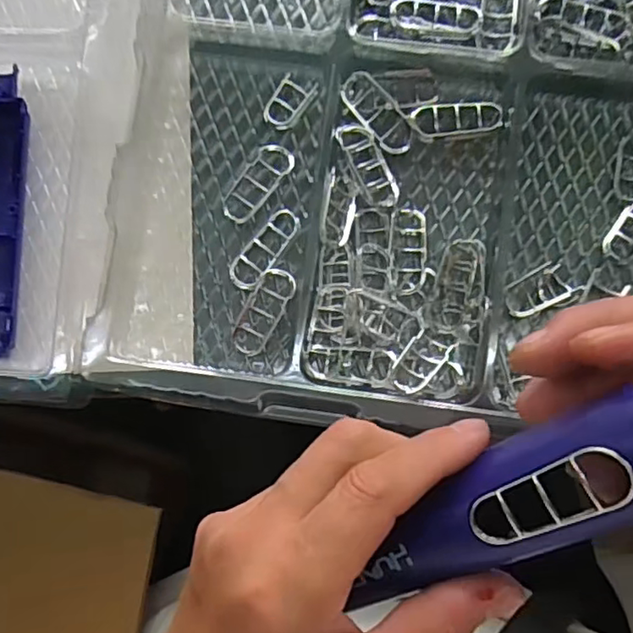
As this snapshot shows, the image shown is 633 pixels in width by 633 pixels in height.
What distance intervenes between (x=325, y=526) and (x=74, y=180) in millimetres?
283

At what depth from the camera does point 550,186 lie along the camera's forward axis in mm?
374

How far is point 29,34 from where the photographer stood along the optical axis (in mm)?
386

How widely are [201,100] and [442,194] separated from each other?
0.157 meters

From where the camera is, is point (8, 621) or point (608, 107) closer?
point (608, 107)

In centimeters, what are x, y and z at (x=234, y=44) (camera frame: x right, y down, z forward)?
(-5.0, -16.4, 38.7)

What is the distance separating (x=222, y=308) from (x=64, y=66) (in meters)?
0.180

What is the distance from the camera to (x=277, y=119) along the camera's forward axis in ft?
1.243

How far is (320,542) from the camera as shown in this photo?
0.180 meters

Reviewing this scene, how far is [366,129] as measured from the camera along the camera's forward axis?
368 mm

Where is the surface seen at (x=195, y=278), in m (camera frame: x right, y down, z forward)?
(-0.073, -0.022, 0.364)

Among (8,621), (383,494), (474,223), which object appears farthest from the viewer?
(8,621)

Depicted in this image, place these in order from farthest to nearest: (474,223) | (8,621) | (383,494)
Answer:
(8,621), (474,223), (383,494)

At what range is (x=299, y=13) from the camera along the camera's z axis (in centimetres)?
39.5

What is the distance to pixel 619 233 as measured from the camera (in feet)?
1.191

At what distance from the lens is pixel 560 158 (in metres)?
0.377

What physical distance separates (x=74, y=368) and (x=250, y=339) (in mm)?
98

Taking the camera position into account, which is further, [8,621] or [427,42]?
[8,621]

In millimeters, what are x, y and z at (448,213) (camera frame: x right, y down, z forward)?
(77, -59, 368)

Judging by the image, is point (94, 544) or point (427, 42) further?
point (94, 544)

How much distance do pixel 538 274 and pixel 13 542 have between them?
43.3 centimetres

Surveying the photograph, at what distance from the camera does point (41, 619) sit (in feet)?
1.495

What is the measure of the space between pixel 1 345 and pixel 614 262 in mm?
359
